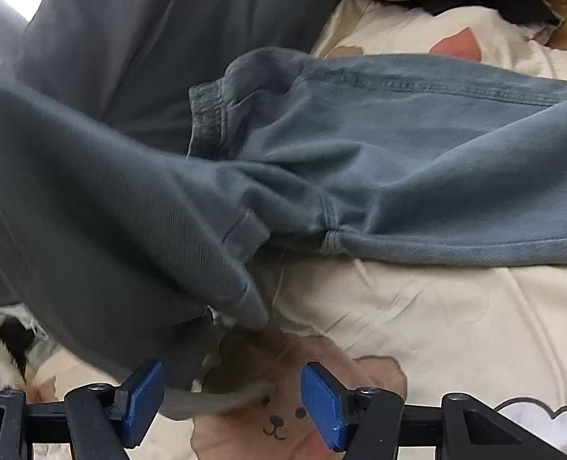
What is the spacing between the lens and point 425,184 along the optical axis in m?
0.338

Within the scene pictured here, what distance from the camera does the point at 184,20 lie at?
1.680ft

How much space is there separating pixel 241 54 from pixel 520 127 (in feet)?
1.288

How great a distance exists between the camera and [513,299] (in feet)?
0.926

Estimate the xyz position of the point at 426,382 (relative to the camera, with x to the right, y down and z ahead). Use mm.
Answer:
(114, 115, 287)

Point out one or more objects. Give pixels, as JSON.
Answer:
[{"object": "jeans", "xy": [409, 158]}]

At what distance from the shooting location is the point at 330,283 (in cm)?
39.2

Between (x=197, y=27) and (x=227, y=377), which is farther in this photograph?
(x=197, y=27)

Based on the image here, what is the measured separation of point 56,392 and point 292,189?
1.481 feet

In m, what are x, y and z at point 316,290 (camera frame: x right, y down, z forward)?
(0.033, 0.058, 0.396)

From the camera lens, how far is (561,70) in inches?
14.39

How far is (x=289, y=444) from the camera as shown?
31.2 cm

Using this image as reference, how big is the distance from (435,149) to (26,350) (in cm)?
67.4

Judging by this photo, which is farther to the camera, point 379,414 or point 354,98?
point 354,98

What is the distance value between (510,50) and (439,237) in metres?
0.271

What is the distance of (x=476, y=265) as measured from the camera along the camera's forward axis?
0.318 m

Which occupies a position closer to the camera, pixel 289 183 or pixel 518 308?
pixel 518 308

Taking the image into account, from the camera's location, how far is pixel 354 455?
0.063m
